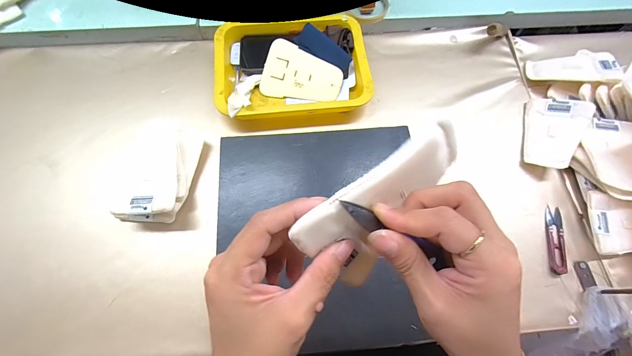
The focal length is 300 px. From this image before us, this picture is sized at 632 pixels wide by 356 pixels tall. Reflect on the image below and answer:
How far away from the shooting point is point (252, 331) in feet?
0.541

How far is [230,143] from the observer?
45.5cm

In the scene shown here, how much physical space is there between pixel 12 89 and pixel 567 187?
944 millimetres

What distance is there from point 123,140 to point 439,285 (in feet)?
1.624

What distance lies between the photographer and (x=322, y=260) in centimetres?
18.2

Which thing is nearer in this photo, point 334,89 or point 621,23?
point 334,89

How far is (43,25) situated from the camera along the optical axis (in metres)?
0.519

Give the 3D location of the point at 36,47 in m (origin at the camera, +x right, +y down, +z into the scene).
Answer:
(-0.506, -0.236, 0.536)

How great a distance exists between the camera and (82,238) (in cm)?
42.2

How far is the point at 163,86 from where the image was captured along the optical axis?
1.693 ft

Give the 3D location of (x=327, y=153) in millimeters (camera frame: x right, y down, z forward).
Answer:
(17, -36, 447)

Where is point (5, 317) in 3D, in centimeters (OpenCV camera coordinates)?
(-40.0, 18.0, 38.1)

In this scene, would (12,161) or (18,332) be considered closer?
(18,332)

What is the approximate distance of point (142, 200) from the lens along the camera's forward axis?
39.5 centimetres

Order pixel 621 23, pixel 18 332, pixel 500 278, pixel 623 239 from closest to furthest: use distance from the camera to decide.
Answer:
1. pixel 500 278
2. pixel 18 332
3. pixel 623 239
4. pixel 621 23

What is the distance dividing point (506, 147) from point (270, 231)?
483 millimetres

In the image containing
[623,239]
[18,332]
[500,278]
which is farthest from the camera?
[623,239]

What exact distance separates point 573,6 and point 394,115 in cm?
89.5

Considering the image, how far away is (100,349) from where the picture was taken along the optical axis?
0.378 meters

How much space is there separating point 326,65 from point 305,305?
43.1 centimetres

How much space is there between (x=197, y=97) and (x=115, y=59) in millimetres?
186

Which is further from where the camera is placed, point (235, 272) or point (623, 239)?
point (623, 239)

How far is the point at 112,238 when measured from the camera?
0.423 metres
